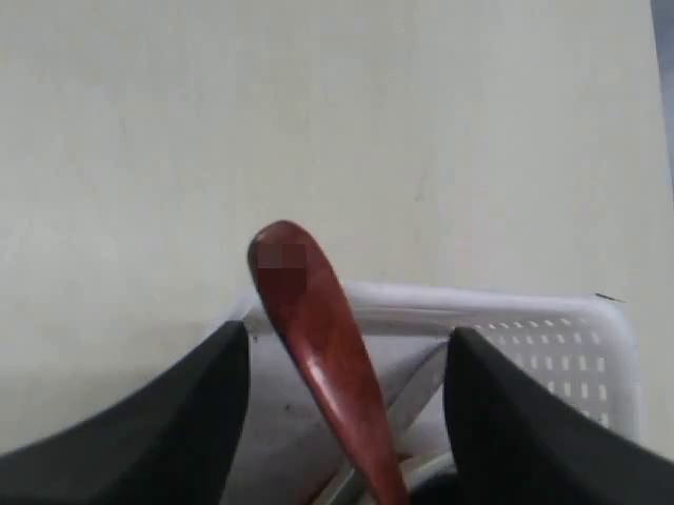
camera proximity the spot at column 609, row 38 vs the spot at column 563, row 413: the spot at column 563, row 413
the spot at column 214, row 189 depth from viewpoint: 22.4 centimeters
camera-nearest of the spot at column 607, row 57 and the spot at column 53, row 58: the spot at column 53, row 58
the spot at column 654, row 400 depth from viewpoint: 31.1 centimeters
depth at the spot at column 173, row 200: 21.6 centimeters
